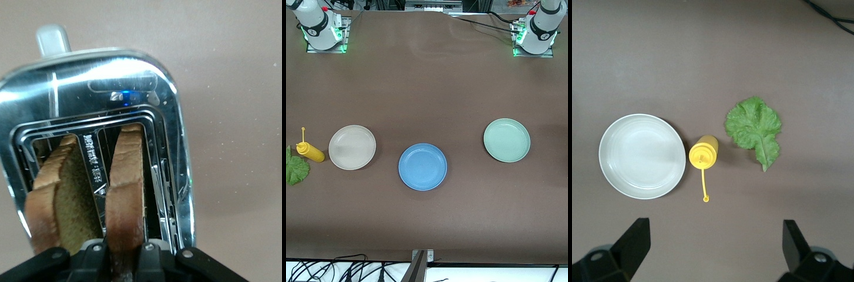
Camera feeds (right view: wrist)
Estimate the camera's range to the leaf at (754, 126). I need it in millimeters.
Close to 506 mm.
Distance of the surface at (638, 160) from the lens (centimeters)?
Around 55.2 cm.
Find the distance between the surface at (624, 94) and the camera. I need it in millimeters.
That's 540 mm.
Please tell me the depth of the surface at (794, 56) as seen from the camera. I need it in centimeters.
Close to 49.2 cm.
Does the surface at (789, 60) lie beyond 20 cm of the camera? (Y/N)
Y.
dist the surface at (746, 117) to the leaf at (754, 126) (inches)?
Close to 1.0 in.
